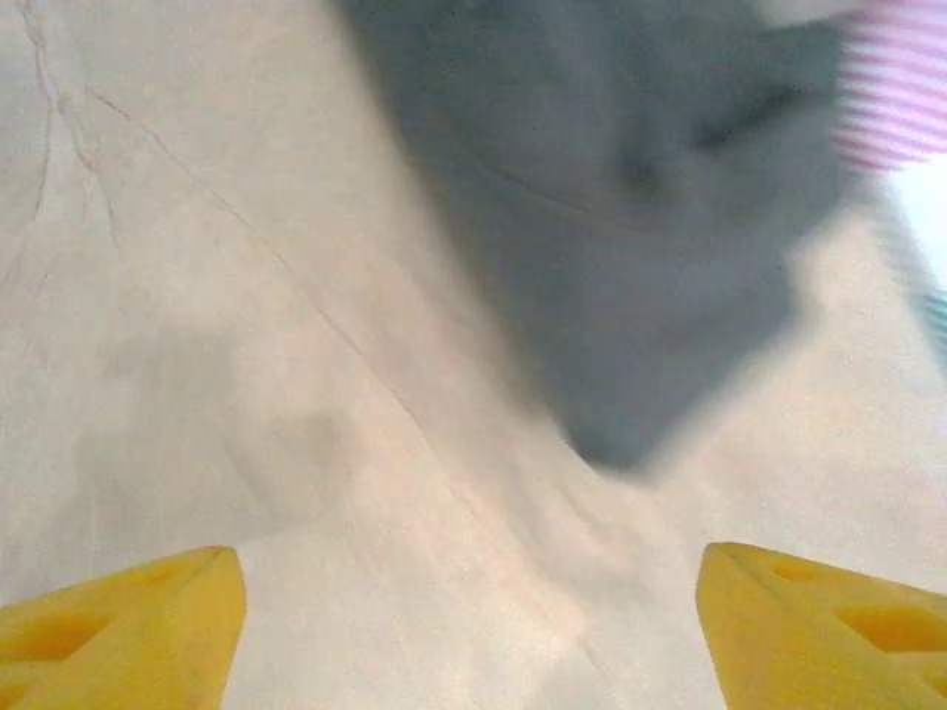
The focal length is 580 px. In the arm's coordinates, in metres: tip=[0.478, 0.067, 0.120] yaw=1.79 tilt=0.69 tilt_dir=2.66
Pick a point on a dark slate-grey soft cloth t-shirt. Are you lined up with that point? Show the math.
Dark slate-grey soft cloth t-shirt: pixel (622, 222)
Where the gripper would land if lowered vertically: (313, 484)
Gap right in the image ≈ 0.124 m
Gap up in the image ≈ 0.097 m
Image right, in the arm's axes = (cos(yaw), sin(yaw)) = (cos(1.79), sin(1.79)) = (-0.217, 0.976)
Image up, in the arm's axes = (-sin(yaw), cos(yaw)) = (-0.976, -0.217)
Move = gap right · image right + gap up · image up = 0.124 · (-0.217, 0.976) + 0.097 · (-0.976, -0.217) = (-0.122, 0.100) m
Goal = tip + move = (0.478, 0.067) + (-0.122, 0.100) = (0.356, 0.167) m
Length of the move = √((-0.122)² + 0.100²) = 0.158 m
Lined up (within 0.02 m)? 0.158 ≥ 0.02, so no
